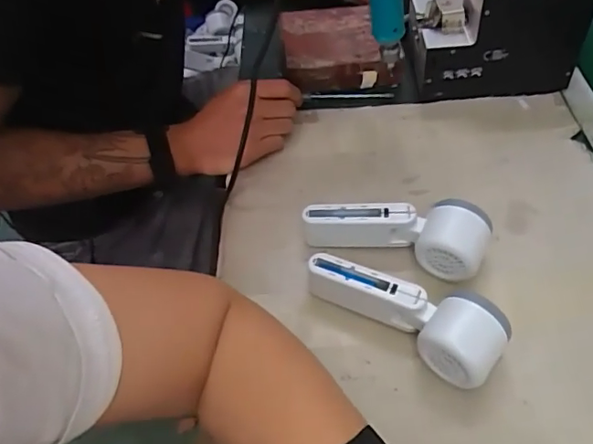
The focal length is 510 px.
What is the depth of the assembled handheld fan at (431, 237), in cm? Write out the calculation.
Edge pixels: (304, 209), (485, 253)
Physical span across the view ≈ 17.3 cm
Span in pixels = √((485 − 304)² + (253 − 209)²) = 186 px
Depth = focal length × physical span / span in pixels = 510 × 17.3 / 186 = 47.4 cm
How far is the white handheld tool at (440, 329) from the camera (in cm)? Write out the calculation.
Edge pixels: (315, 253), (493, 369)
Physical span across the view ≈ 17.8 cm
Span in pixels = √((493 − 315)² + (369 − 253)²) = 212 px
Depth = focal length × physical span / span in pixels = 510 × 17.8 / 212 = 42.8 cm
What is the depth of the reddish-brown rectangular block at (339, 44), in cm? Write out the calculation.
Edge pixels: (284, 66), (398, 67)
Physical span across the view ≈ 15.1 cm
Span in pixels = √((398 − 284)² + (67 − 66)²) = 114 px
Depth = focal length × physical span / span in pixels = 510 × 15.1 / 114 = 67.6 cm
